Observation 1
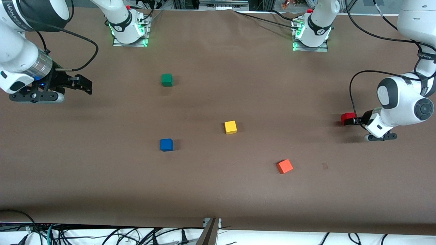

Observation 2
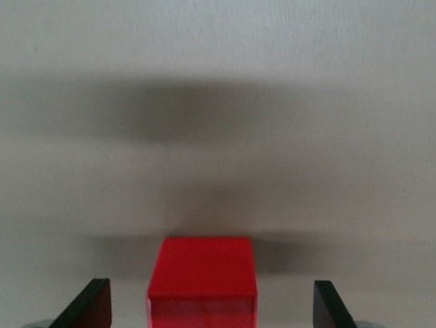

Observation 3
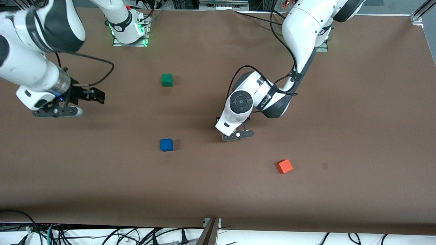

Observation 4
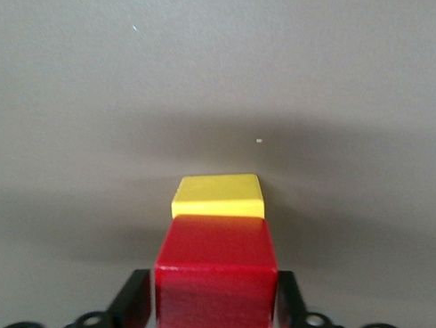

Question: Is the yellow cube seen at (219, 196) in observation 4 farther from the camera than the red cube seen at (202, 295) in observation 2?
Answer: yep

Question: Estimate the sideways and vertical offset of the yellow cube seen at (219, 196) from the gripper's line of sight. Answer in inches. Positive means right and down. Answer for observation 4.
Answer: [0.1, -1.5]

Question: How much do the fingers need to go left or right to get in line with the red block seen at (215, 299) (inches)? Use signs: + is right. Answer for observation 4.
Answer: 0.1

